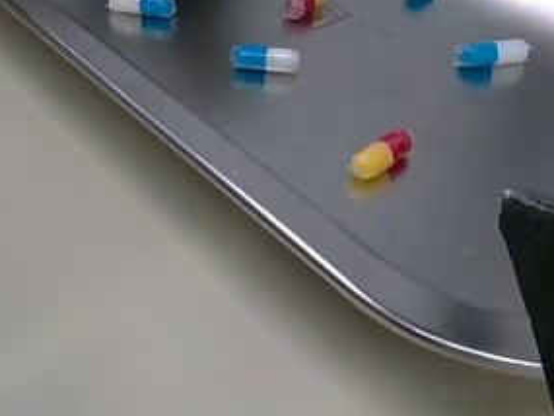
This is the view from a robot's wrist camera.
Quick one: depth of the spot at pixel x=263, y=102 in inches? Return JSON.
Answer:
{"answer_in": 9.4}
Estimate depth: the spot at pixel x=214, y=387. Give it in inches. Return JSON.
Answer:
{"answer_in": 6.5}
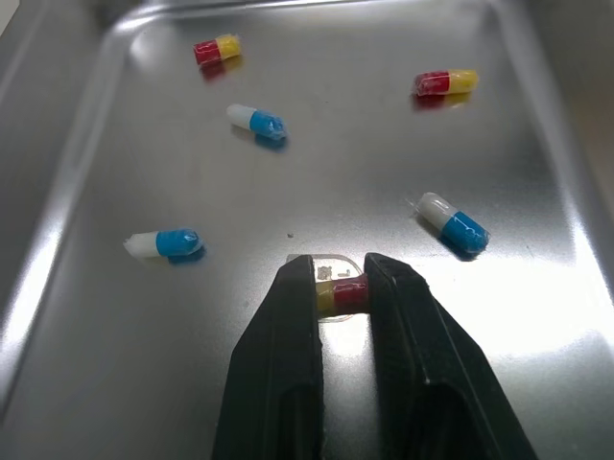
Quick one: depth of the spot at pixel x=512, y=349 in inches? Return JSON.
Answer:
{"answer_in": 3.8}
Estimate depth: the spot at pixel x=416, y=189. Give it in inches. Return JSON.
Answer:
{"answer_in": 4.8}
